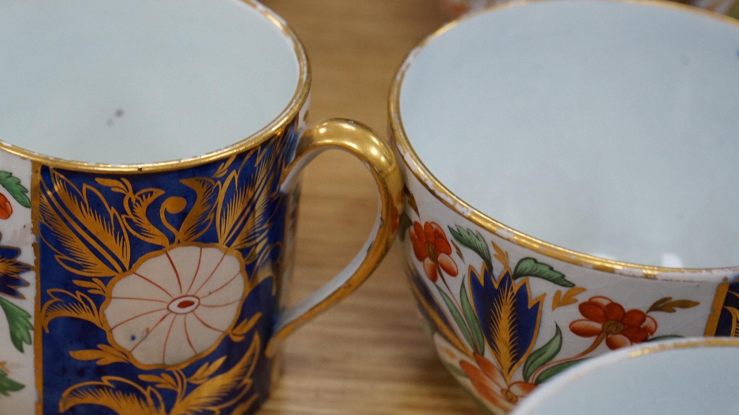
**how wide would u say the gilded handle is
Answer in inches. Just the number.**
0.8

